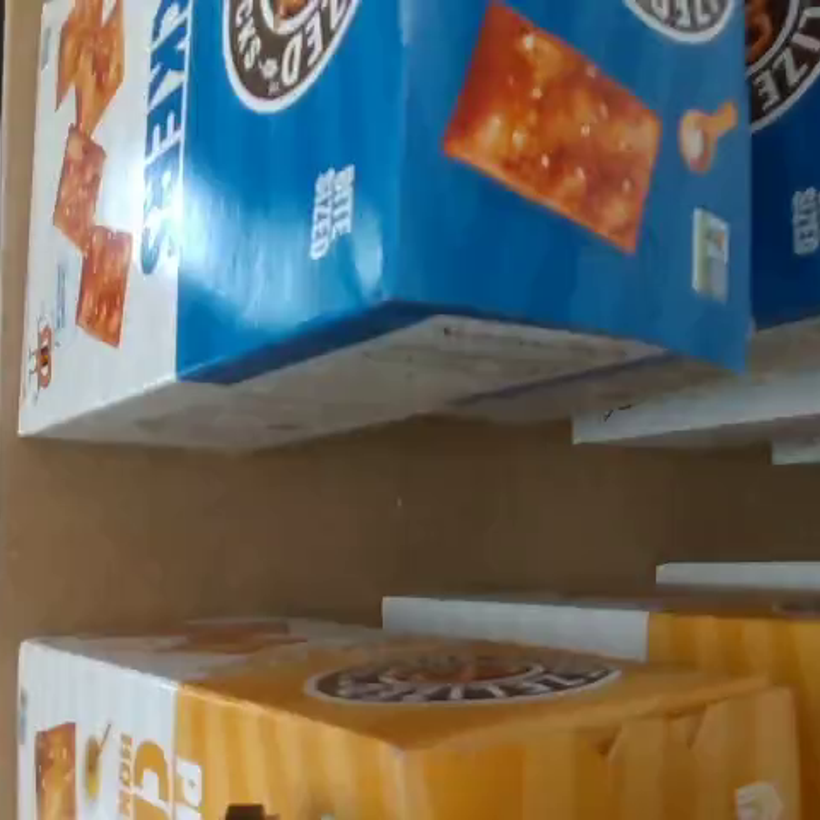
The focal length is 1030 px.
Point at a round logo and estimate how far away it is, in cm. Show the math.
Pixel: (421, 679)
Opposite edges: (311, 679), (612, 679)
Span in pixels = 612 - 311 = 301 px
True span ≈ 5.3 cm
Depth = focal length * true span / span in pixels = 1030 * 5.3 / 301 = 18.1 cm
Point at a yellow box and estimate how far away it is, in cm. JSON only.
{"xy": [298, 718], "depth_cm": 15.5}
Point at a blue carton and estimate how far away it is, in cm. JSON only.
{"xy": [337, 214], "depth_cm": 15.4}
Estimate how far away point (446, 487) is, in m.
0.401
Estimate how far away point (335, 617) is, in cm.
37.1
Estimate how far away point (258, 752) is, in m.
0.166
